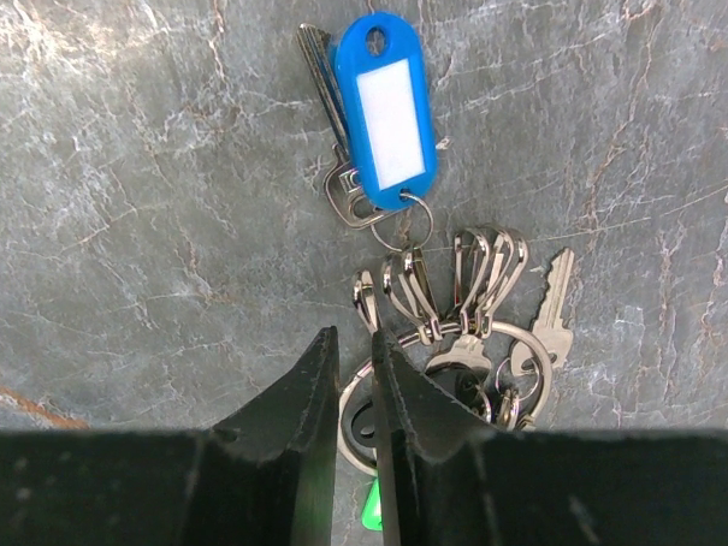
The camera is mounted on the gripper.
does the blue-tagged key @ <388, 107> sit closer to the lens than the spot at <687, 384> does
Yes.
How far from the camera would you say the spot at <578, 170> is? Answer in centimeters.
About 15.3 cm.
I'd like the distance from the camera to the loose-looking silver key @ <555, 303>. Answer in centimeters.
About 17.8 cm.
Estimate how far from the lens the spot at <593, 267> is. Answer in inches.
About 6.9 in.
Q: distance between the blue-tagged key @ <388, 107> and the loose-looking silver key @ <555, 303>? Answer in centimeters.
About 9.4 cm.
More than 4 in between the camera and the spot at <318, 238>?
Yes.
